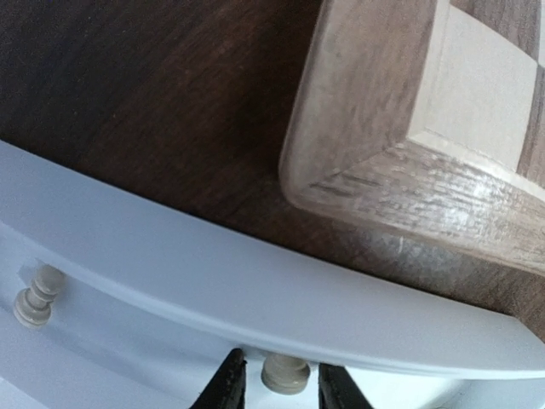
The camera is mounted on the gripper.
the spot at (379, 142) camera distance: 0.053 m
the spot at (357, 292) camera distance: 0.072 m
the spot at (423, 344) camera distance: 0.056 m
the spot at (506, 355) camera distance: 0.061 m
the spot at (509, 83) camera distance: 0.048 m
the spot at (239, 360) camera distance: 0.083 m
